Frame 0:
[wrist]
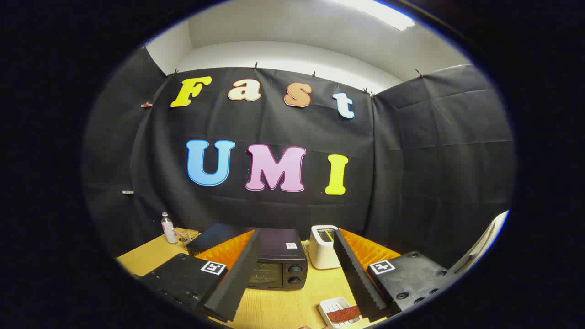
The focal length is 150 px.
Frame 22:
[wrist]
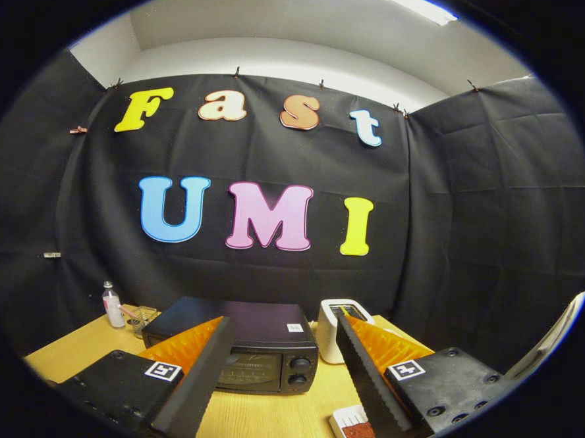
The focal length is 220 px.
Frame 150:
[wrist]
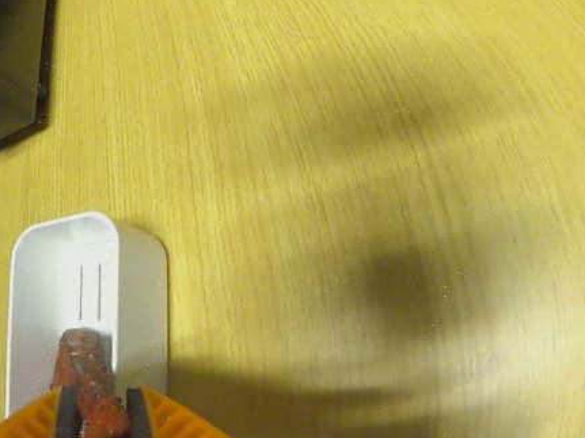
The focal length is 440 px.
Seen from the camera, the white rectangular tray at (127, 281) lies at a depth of 0.184 meters.
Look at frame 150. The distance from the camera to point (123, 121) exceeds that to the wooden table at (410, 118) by 0.053 meters.
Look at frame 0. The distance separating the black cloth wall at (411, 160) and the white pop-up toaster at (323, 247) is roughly 0.864 meters.
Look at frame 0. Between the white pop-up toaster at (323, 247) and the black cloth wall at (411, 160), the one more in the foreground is the white pop-up toaster.
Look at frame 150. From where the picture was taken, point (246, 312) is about 0.212 meters away.
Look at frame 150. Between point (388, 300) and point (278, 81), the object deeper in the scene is point (278, 81).
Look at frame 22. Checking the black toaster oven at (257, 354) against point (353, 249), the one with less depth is the black toaster oven at (257, 354).
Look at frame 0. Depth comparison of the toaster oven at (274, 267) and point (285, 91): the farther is point (285, 91).
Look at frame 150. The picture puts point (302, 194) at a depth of 0.218 meters.
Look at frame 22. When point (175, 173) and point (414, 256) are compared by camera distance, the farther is point (414, 256).
